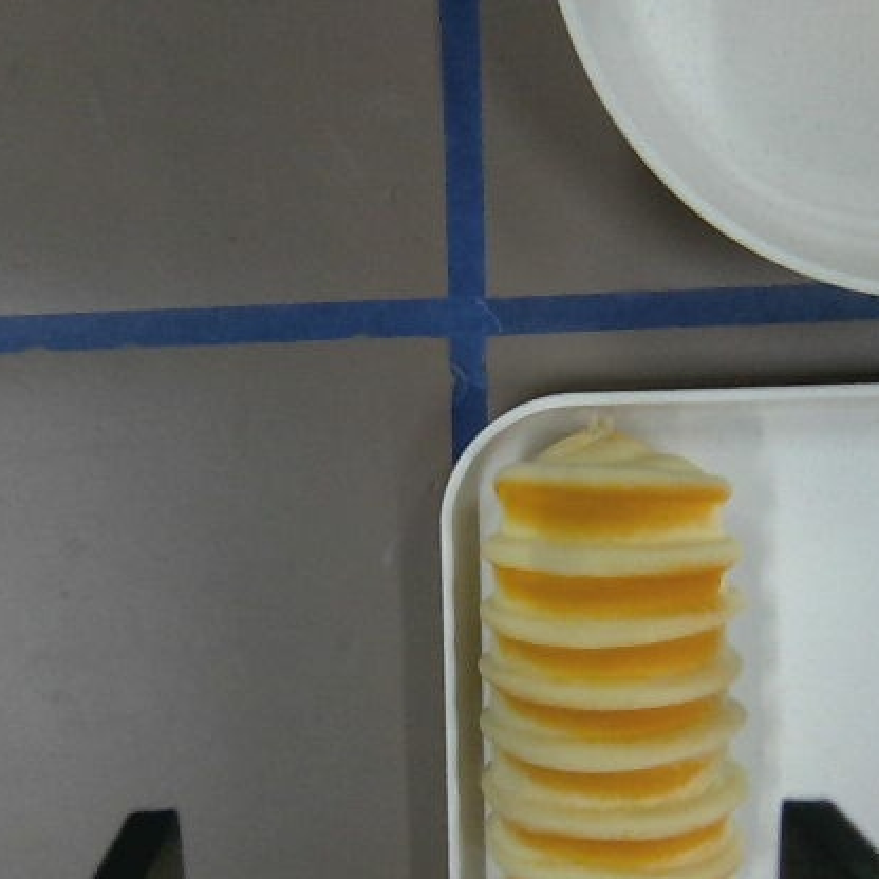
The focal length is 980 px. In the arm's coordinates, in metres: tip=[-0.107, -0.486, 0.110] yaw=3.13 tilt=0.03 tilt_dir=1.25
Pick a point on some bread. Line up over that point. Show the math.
Bread: pixel (613, 706)
Spot straight below the gripper: (449, 633)
Gap right in the image ≈ 0.038 m
Gap up in the image ≈ -0.010 m
Image right, in the arm's axes = (cos(yaw), sin(yaw)) = (cos(3.13), sin(3.13)) = (-1.000, 0.012)
Image up, in the arm's axes = (-sin(yaw), cos(yaw)) = (-0.012, -1.000)
Move = gap right * image right + gap up * image up = 0.038 * (-1.000, 0.012) + (-0.010) * (-0.012, -1.000) = (-0.038, 0.010) m
Goal = tip + move = (-0.107, -0.486) + (-0.038, 0.010) = (-0.145, -0.476) m
Distance to move = sqrt((-0.038)^2 + 0.010^2) = 0.039 m
Lined up to begin with (within 0.02 m)? 0.039 >= 0.02, so no
